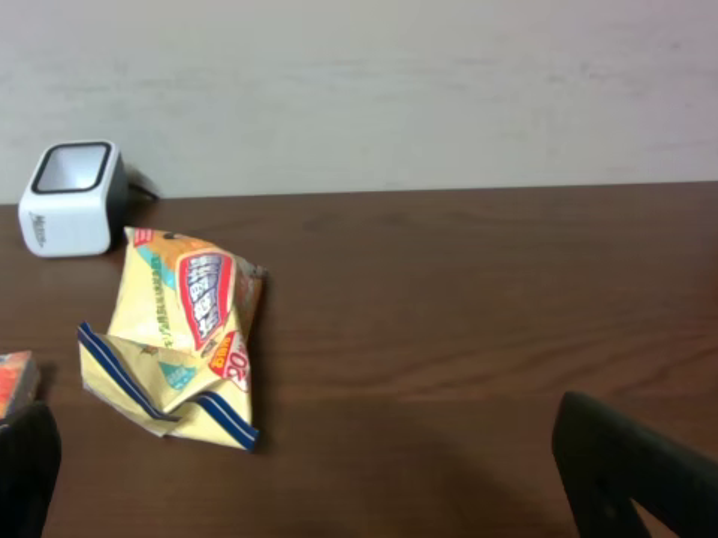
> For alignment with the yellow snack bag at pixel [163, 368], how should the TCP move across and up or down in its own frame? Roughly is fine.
Go 8 cm left and 10 cm down.
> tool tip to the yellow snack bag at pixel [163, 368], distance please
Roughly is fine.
The gap is 21 cm.
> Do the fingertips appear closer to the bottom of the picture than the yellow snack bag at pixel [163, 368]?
Yes.
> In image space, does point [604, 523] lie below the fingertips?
Yes.
